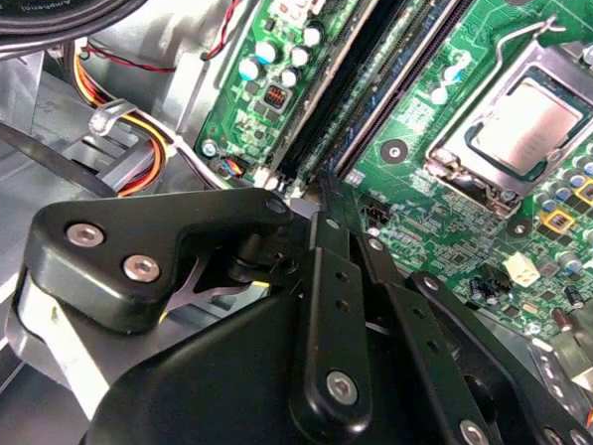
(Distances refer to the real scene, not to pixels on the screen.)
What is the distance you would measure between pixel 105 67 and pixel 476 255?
0.674 ft

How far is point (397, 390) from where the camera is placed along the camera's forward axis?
81 millimetres

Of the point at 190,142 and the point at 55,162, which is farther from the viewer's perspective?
the point at 190,142

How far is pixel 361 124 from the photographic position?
0.168 meters

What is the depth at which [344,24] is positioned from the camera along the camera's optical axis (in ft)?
0.481

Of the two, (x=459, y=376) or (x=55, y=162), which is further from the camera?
(x=55, y=162)

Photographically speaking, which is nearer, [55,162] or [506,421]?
[506,421]

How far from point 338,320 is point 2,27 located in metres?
0.114

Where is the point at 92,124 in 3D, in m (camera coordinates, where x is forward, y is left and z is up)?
(0.150, 0.078, 0.037)

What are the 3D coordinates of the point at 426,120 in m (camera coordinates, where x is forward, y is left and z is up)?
(0.169, -0.056, 0.044)

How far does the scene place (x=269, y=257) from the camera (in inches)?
4.49

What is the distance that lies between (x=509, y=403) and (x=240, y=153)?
0.143m

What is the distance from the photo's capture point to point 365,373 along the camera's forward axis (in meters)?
0.071

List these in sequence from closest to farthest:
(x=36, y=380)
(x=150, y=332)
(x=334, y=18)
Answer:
1. (x=150, y=332)
2. (x=334, y=18)
3. (x=36, y=380)

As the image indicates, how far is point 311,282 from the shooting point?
0.092 meters

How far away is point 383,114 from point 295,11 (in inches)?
2.27

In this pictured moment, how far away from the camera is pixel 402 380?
0.083m

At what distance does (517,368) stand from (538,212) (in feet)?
0.367

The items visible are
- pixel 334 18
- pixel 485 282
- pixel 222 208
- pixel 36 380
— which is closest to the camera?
pixel 222 208

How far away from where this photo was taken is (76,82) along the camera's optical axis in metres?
0.146

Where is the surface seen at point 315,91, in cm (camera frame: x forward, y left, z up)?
(15.1, -0.7, 5.0)

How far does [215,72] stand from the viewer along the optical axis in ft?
0.575

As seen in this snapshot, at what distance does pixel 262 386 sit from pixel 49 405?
155mm
